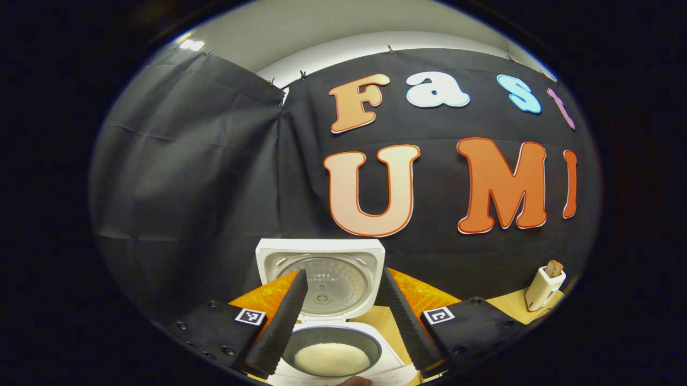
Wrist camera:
(1) How much more depth does point (x=233, y=150) have than the lid located at (x=320, y=278)? (Unit: cm)
Solution: 31.6 centimetres.
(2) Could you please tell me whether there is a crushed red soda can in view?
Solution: No, there isn't one.
(3) I'd like the distance from the camera to point (x=374, y=67). (Unit: cm)
Solution: 58.7 centimetres.
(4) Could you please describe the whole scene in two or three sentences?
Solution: A wide, round fisheye view shows a gripper with two dark, orange-sided jaws reaching toward a white rice cooker with its lid raised. Behind it hangs a black curtain with large colorful letters reading "Fast UMI". A small white holder with something brown in it stands off to the right.
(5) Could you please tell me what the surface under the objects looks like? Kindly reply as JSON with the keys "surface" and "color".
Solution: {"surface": "table", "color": "light wood tone"}
